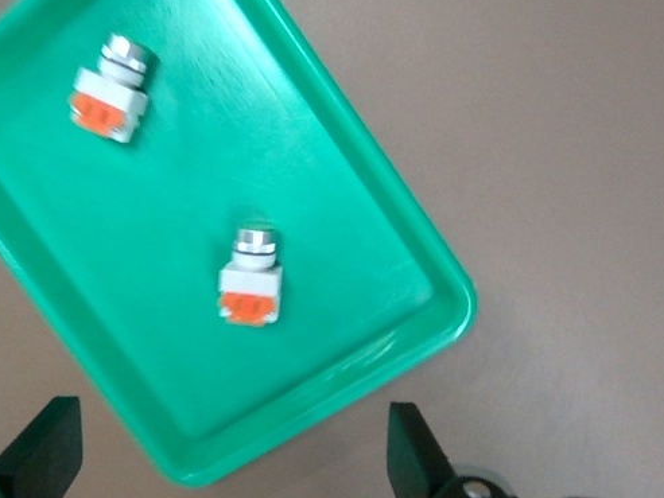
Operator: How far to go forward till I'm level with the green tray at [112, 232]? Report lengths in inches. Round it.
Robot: 8 in
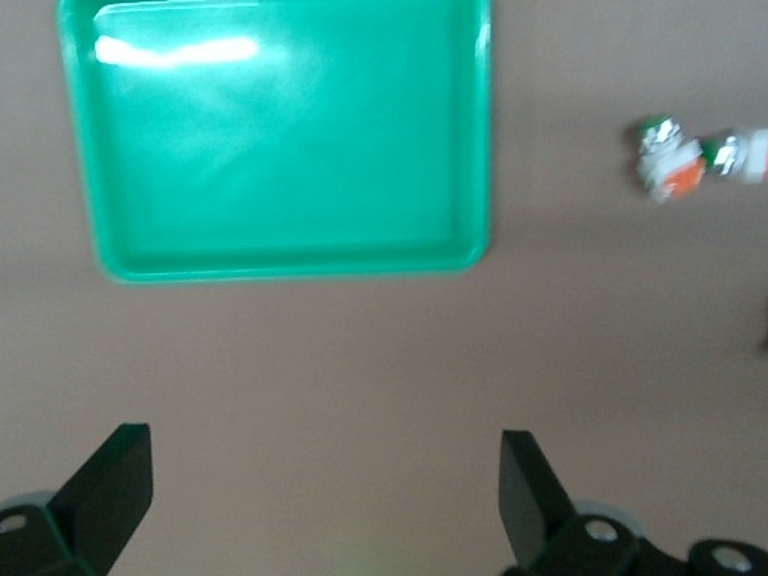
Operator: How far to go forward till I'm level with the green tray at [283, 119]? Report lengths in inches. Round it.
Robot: 14 in
